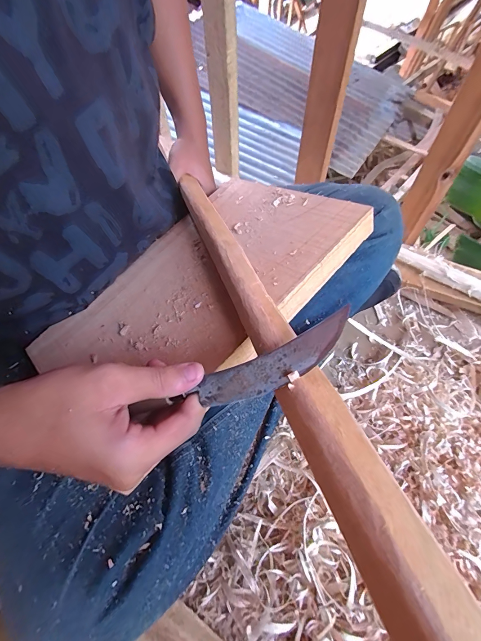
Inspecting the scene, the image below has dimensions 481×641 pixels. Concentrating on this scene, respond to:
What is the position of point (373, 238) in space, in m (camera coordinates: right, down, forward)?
(0.148, -0.092, 0.360)

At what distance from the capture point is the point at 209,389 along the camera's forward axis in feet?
0.663

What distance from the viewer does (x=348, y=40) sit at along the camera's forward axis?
0.432 meters

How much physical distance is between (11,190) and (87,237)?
0.069m

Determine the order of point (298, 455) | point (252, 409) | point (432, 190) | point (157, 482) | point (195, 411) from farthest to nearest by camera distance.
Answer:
point (432, 190)
point (298, 455)
point (252, 409)
point (157, 482)
point (195, 411)

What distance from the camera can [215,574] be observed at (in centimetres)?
37.3

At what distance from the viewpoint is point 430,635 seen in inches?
4.38

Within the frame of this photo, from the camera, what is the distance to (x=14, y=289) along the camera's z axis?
10.58 inches

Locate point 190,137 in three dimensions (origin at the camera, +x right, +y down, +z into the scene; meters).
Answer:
(-0.068, -0.248, 0.438)

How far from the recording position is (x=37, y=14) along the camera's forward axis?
0.174 m

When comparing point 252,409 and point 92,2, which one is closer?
point 92,2

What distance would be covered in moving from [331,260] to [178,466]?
227mm

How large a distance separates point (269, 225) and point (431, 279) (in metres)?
0.326

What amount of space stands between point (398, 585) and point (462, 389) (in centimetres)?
40.7

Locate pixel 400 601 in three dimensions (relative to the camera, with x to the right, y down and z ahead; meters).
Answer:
(0.060, 0.105, 0.121)

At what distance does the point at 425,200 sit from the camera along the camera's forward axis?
517 millimetres

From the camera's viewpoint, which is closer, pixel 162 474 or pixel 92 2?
pixel 92 2

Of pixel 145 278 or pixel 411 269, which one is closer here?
pixel 145 278

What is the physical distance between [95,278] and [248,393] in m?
0.214

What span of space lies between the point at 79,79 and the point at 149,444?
23.0 centimetres

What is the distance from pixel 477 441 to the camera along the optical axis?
418 mm

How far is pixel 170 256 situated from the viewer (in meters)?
0.366

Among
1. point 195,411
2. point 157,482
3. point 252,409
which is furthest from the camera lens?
point 252,409
